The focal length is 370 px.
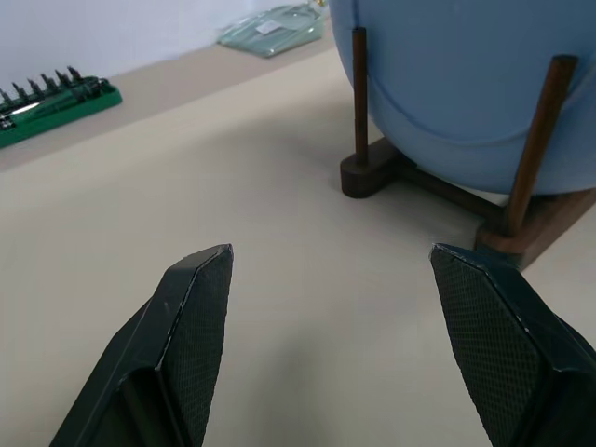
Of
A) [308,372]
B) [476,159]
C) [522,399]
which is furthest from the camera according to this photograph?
[476,159]

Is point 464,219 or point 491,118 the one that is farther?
point 464,219

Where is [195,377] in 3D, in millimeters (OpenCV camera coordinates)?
(-20, 29, 70)

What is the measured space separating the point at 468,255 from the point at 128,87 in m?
0.512

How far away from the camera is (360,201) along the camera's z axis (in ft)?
0.756

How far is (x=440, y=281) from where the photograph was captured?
0.100 meters

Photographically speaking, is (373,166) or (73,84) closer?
(373,166)

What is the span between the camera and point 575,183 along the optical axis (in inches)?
5.95

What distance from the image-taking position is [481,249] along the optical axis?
173 millimetres

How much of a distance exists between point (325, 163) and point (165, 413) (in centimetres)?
22.2

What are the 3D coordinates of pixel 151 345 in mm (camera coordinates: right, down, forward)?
(-24, 20, 61)

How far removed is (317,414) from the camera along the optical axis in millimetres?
121

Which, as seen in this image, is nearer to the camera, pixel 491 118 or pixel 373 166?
pixel 491 118

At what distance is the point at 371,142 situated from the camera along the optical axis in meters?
0.272

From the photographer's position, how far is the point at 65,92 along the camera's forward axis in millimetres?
417

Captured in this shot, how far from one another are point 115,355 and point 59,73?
53.1cm

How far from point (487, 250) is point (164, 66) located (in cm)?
51.6

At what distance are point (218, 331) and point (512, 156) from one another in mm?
141

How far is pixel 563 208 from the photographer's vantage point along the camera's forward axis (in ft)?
0.600

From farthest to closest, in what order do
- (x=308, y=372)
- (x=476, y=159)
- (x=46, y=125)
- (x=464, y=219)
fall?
(x=46, y=125)
(x=464, y=219)
(x=476, y=159)
(x=308, y=372)

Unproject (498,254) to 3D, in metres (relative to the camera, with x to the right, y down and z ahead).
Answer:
(0.092, 0.013, 0.168)

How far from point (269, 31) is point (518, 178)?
1.652 ft

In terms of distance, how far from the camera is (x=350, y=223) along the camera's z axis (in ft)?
0.708
